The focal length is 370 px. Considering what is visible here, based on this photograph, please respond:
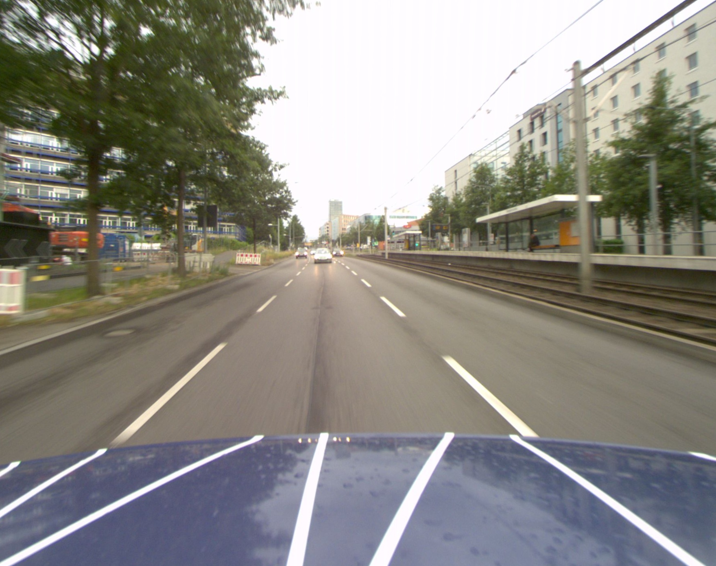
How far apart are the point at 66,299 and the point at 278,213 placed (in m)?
23.8

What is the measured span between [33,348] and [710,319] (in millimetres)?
13384

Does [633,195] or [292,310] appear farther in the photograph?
[633,195]

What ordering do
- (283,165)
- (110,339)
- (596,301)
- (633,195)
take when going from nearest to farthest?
(110,339) < (596,301) < (283,165) < (633,195)

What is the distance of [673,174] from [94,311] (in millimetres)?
32995

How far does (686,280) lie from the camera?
13.6 meters

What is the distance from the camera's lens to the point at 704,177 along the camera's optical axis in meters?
29.4

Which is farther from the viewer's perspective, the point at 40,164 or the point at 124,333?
the point at 40,164

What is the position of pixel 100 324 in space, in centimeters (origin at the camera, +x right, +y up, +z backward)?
(-587, -95, -798)

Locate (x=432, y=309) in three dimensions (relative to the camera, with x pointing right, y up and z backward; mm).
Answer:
(1746, -633, -9435)

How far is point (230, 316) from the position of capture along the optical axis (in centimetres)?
908

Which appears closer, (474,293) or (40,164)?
(474,293)

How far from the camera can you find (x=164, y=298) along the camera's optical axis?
1127 centimetres

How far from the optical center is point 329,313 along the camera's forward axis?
918cm

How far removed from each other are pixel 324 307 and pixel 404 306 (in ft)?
6.95

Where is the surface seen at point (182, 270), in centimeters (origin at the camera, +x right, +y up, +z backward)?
(-819, 57, -1640)

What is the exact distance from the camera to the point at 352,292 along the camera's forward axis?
13093 mm

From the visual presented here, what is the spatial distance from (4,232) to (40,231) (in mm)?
2021

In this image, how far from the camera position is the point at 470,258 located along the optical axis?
33.4 m

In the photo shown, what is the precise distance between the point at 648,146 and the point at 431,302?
94.9 ft

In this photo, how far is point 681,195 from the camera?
2694 centimetres

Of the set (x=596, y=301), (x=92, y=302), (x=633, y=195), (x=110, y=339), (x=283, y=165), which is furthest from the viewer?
(x=633, y=195)

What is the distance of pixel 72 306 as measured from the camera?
345 inches
